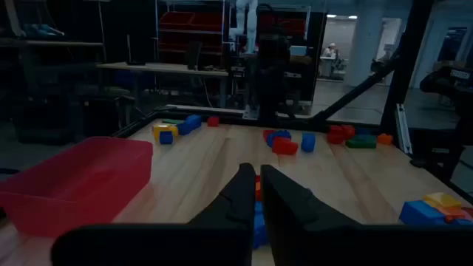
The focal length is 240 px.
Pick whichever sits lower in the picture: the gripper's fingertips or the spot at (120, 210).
the spot at (120, 210)

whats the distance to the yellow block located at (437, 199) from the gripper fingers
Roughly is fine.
41 cm

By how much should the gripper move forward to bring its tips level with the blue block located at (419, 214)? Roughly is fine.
19 cm

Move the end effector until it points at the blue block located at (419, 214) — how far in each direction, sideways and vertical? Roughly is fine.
25 cm right and 17 cm down

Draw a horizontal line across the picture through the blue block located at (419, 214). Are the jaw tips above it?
yes

